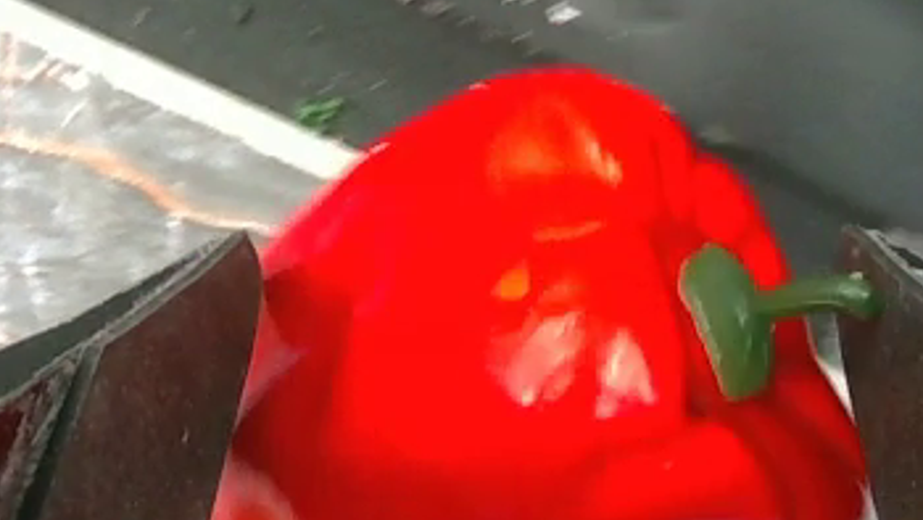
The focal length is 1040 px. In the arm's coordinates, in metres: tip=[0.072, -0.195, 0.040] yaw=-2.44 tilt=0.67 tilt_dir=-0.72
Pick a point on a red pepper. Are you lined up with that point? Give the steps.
Red pepper: at (534, 413)
Where the gripper would land if it went straight down: (546, 254)
Offset right in the image ≈ 0.003 m
Offset up in the image ≈ -0.006 m
Image right, in the arm's axes = (cos(yaw), sin(yaw)) = (cos(-2.44), sin(-2.44)) = (-0.764, -0.645)
Image up, in the arm's axes = (-sin(yaw), cos(yaw)) = (0.645, -0.764)
Move = offset right · image right + offset up · image up = 0.003 · (-0.764, -0.645) + (-0.006) · (0.645, -0.764) = (-0.006, 0.003) m
Goal = tip + move = (0.072, -0.195) + (-0.006, 0.003) = (0.066, -0.192) m
Length of the move = √((-0.006)² + 0.003²) = 0.007 m
Lined up (within 0.02 m)? 0.007 < 0.02, so yes
